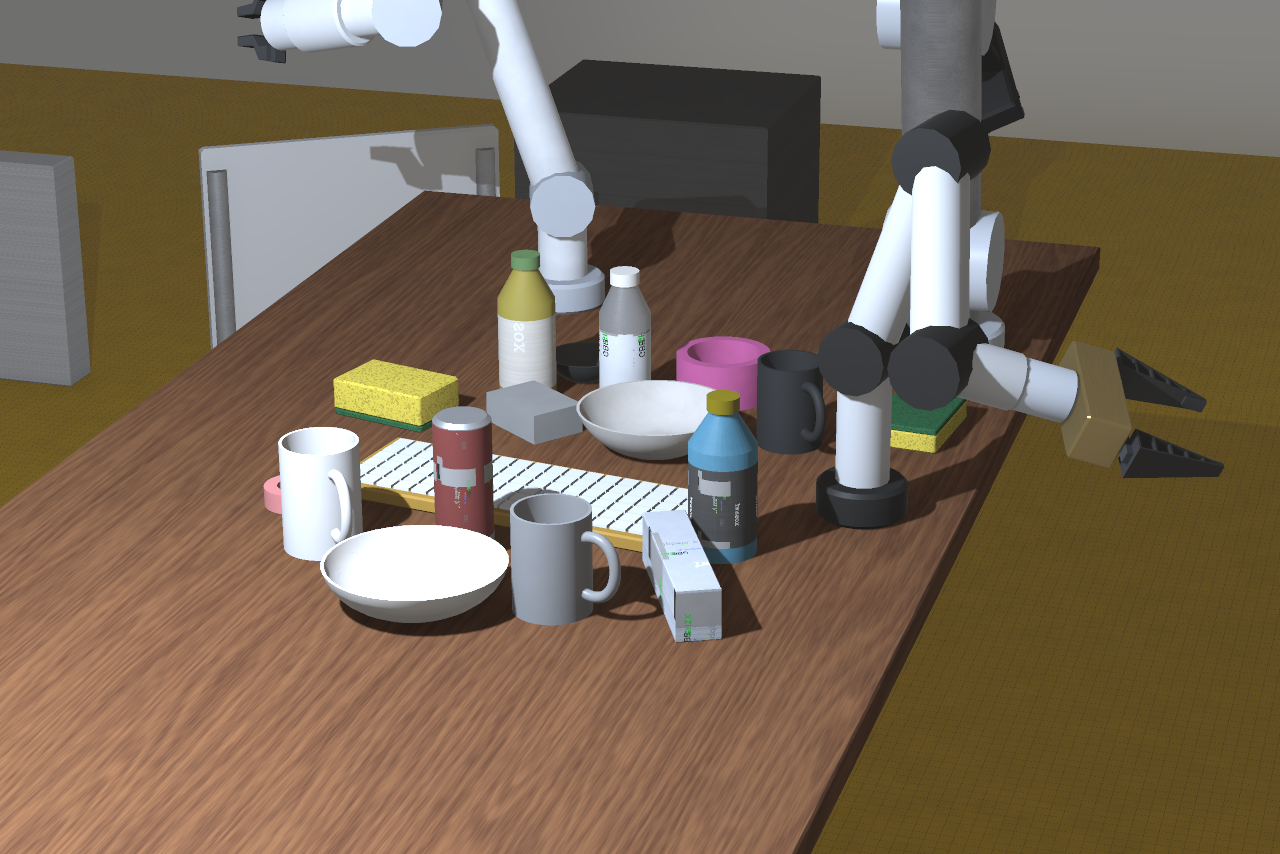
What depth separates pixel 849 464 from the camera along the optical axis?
257.9cm

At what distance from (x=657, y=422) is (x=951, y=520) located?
362 mm

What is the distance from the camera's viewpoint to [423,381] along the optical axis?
9.340ft

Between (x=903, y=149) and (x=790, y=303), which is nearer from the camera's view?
(x=903, y=149)

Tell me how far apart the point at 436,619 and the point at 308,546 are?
198mm

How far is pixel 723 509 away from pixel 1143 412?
9.528ft

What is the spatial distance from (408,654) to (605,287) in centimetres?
99.3

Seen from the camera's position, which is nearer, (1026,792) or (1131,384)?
(1131,384)

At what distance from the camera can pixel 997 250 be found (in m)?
2.991

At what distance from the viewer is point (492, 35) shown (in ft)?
10.045

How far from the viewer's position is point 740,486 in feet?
8.159

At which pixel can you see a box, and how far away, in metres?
(681,576), 2.367 metres

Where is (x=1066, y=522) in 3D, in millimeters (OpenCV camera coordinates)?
(729, 163, 4767)

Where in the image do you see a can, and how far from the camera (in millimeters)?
(463,469), 2477 millimeters

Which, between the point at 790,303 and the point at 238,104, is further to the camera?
the point at 238,104

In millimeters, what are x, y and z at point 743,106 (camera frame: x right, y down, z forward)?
(208, -645, 5614)

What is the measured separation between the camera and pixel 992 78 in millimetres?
3257

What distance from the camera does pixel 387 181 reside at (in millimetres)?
3918

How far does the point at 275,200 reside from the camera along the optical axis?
152.78 inches
